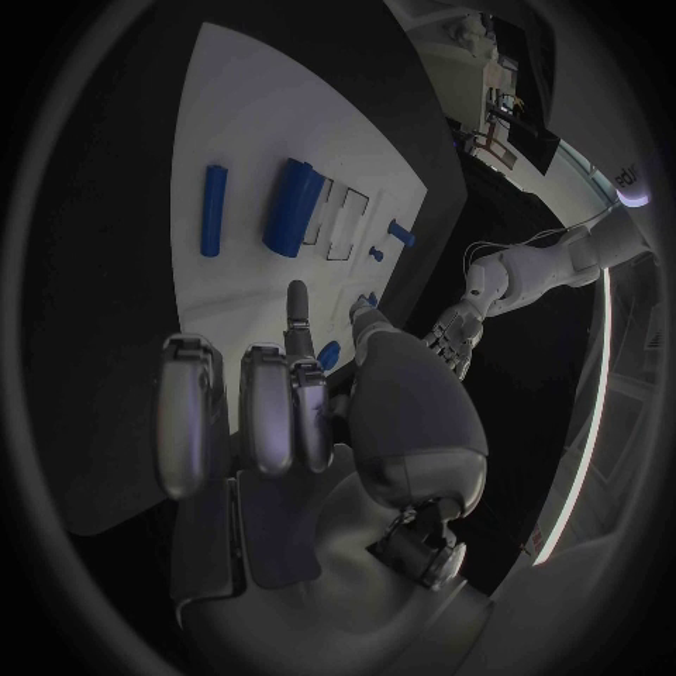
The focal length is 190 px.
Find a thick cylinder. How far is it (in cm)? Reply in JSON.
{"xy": [292, 207], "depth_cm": 12.8}
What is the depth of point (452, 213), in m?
0.489
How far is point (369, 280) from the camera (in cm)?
33.0
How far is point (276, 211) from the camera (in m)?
0.130
